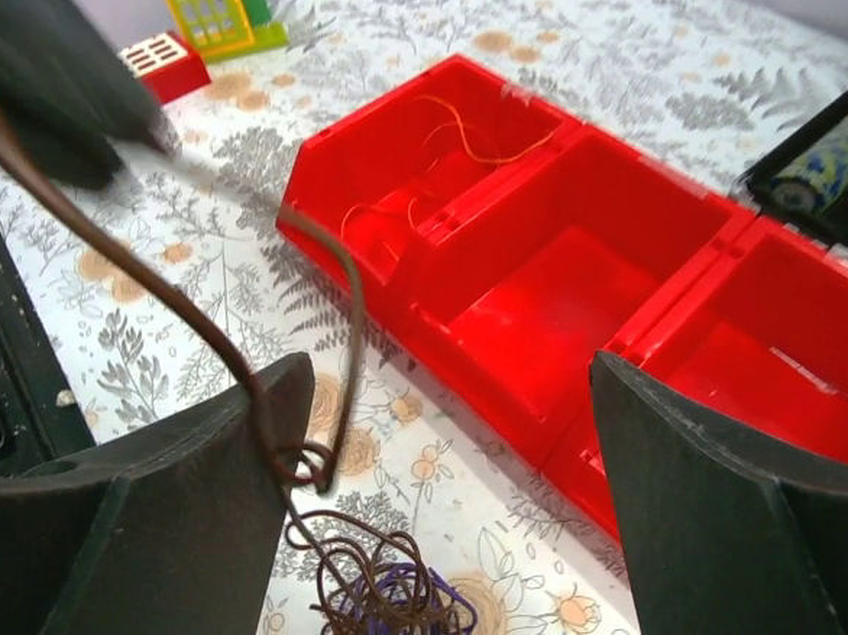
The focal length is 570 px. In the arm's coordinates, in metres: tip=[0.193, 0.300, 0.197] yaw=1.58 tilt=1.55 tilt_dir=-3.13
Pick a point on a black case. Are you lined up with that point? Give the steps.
Black case: pixel (828, 229)
Where the gripper would land if lowered straight down: (474, 550)
Error right in the picture ~ 0.228 m
Error up in the picture ~ 0.175 m
Picture right, in the arm's axes = (cos(yaw), sin(yaw)) = (cos(1.58), sin(1.58)) = (-0.009, 1.000)
Picture up, in the arm's axes = (-sin(yaw), cos(yaw)) = (-1.000, -0.009)
Move = error right * picture right + error up * picture up = 0.228 * (-0.009, 1.000) + 0.175 * (-1.000, -0.009) = (-0.177, 0.226) m
New position = tip + move = (0.193, 0.300) + (-0.177, 0.226) = (0.016, 0.526) m
Length of the move = sqrt((-0.177)**2 + 0.226**2) = 0.287 m
Lined up (within 0.02 m)? 0.287 >= 0.02, so no
